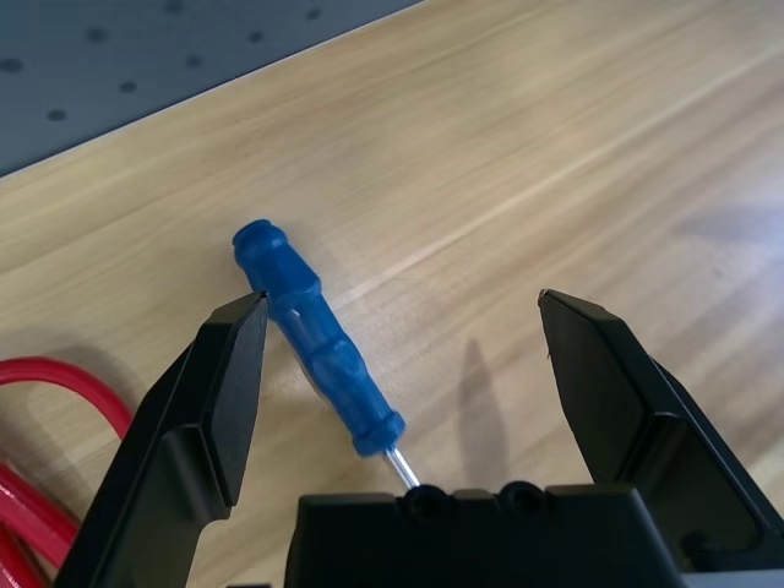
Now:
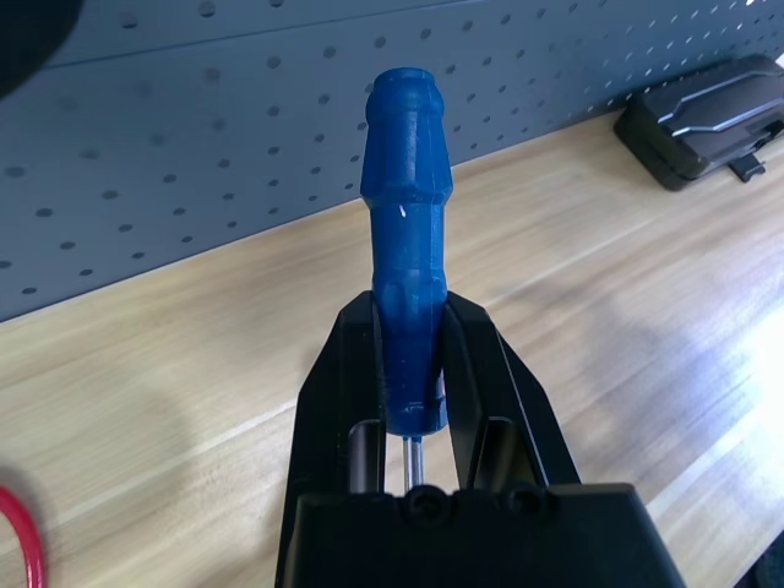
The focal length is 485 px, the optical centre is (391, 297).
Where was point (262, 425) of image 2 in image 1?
[387, 285]
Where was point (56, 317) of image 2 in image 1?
[101, 157]
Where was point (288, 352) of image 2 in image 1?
[407, 190]
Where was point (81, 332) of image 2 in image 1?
[137, 174]
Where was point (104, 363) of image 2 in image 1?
[174, 212]
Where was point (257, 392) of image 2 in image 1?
[375, 243]
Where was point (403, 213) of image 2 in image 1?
moved
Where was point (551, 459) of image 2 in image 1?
on the gripper
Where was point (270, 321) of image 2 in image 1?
[378, 150]
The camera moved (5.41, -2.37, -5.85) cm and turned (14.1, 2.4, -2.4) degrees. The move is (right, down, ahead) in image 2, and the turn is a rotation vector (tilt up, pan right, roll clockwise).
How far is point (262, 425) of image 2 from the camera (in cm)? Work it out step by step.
In image 1: (387, 285)
Lens distortion: small
Corrected for the turn = (387, 285) rotated by (-14.1, -2.4, 2.4) degrees = (364, 406)
Shift in x = 364 − 262 = 102 px
Pixels from centre = 364 − 391 = -27 px
Depth = (focal length × move right − pixels from centre × move ahead) ÷ shift = (485 × 5.41 − (-27) × (-5.85)) ÷ 102 = (2623.85 − 157.95) ÷ 102 = 2465.9 ÷ 102 = 24.2 cm
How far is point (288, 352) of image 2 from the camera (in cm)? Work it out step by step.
In image 1: (407, 190)
Lens distortion: small
Corrected for the turn = (407, 190) rotated by (-14.1, -2.4, 2.4) degrees = (388, 311)
Shift in x = 388 − 288 = 100 px
Pixels from centre = 388 − 391 = -3 px
Depth = (focal length × move right − pixels from centre × move ahead) ÷ shift = (485 × 5.41 − (-3) × (-5.85)) ÷ 100 = (2623.85 − 17.55) ÷ 100 = 2606.3 ÷ 100 = 26.1 cm
